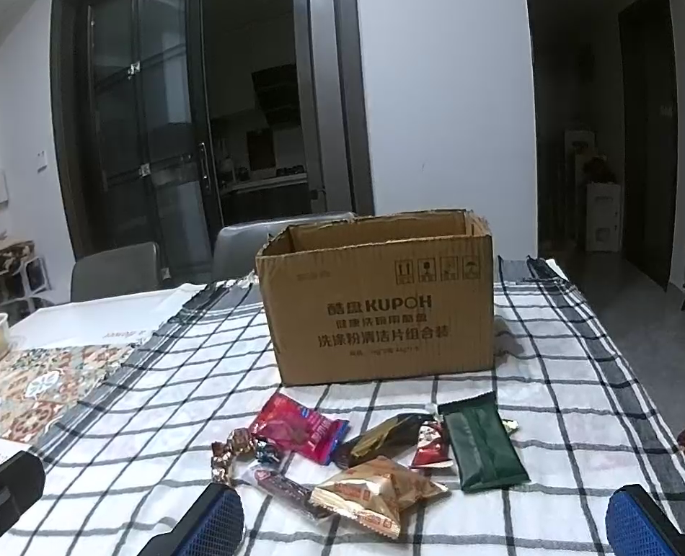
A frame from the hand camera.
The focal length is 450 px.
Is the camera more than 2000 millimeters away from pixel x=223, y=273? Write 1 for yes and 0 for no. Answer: 0
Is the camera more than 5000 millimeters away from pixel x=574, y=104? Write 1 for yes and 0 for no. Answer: 0
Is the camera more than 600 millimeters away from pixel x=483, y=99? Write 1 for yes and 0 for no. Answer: 1
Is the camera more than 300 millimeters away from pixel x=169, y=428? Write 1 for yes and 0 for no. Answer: 1
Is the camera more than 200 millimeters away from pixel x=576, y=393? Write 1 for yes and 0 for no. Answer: 1
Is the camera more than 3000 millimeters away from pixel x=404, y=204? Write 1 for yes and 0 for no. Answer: 0
